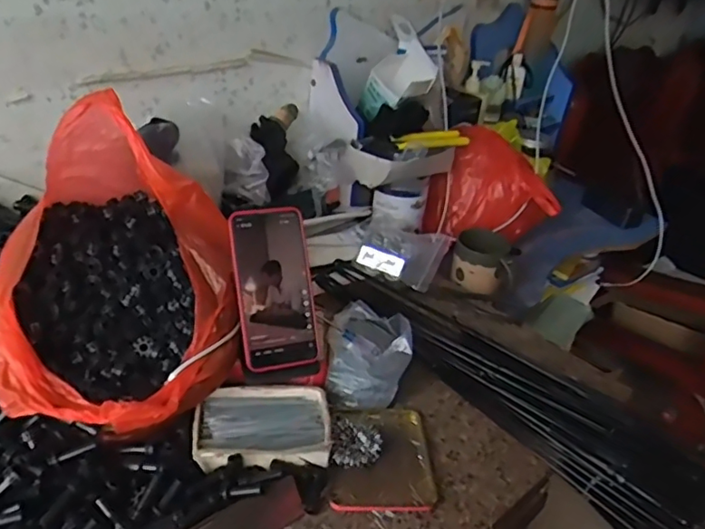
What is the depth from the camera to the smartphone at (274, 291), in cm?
58.7
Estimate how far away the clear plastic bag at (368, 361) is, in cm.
65.0
